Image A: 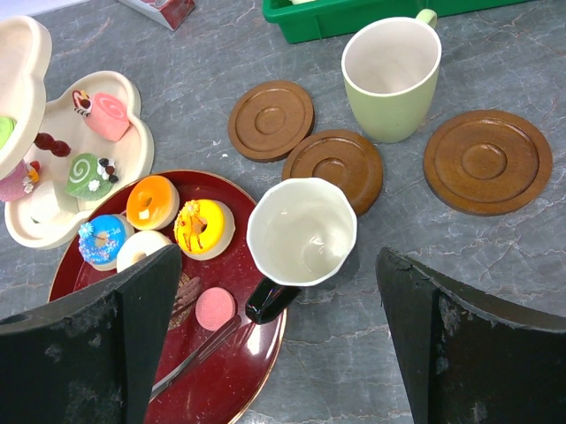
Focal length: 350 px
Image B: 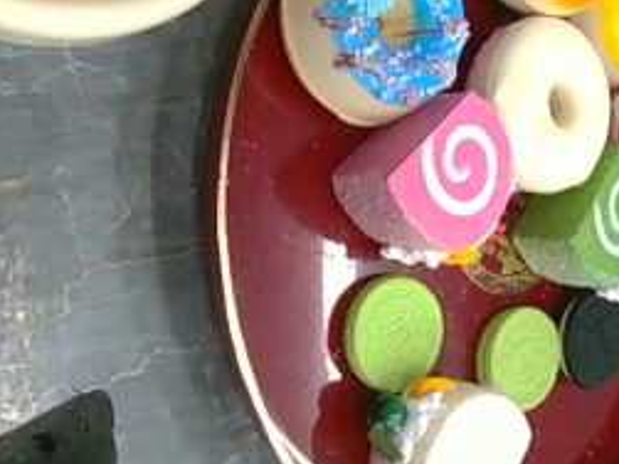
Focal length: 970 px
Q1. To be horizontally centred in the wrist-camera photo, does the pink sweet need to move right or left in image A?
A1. right

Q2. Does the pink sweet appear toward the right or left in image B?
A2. right

